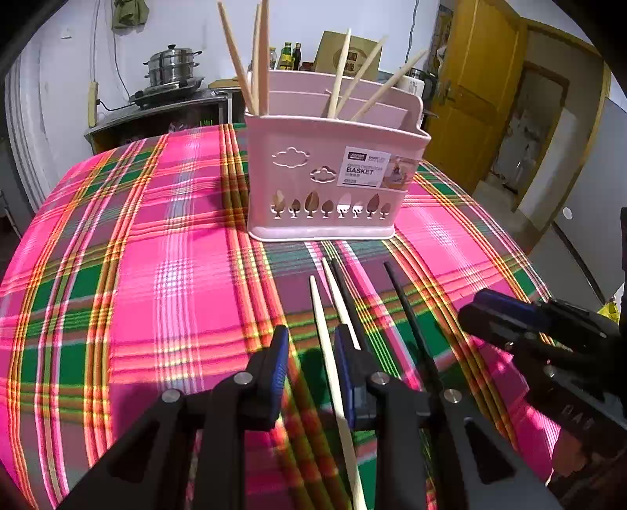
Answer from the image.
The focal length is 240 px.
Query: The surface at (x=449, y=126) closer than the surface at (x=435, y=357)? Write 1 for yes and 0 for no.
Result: 0
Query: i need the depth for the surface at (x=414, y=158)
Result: ~0.166 metres.
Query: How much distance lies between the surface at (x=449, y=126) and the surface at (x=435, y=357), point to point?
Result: ~1.584 metres.
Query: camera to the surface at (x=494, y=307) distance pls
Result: ~0.112 metres.
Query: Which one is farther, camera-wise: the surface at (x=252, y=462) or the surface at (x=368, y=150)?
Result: The surface at (x=368, y=150).
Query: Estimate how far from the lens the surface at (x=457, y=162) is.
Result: ~1.378 metres.
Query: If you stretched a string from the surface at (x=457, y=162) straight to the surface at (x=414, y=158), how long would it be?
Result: ~1.700 metres.
